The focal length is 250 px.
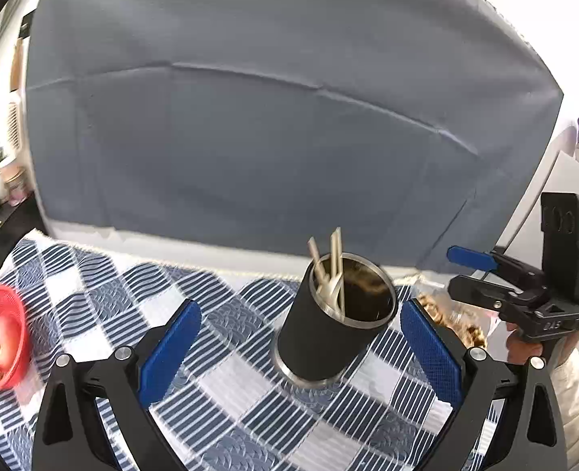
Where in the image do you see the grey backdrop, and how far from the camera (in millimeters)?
(283,130), 328 millimeters

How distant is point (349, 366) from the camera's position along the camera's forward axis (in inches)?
13.05

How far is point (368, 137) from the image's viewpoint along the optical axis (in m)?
0.339

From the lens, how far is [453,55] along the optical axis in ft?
0.814

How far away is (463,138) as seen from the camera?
33.5cm

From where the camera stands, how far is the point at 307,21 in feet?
0.767

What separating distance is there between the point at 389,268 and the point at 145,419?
550 millimetres

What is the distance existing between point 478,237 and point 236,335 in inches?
23.14

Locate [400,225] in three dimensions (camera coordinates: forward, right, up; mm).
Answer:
(451, 216, 19)

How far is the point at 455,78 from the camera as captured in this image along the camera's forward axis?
27.2cm

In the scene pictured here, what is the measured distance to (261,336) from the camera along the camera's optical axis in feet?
1.131

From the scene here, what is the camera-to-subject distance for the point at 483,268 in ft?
0.658

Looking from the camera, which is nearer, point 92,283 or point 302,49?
point 302,49

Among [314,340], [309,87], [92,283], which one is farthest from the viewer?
[92,283]

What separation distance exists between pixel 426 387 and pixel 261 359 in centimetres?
27.5

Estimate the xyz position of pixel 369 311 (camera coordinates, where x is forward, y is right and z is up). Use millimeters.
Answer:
(281, 96, -93)

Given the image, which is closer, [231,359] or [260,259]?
[231,359]

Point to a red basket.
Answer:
(0, 332)

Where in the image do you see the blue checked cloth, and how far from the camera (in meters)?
(228, 404), 0.251 meters

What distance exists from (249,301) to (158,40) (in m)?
0.420
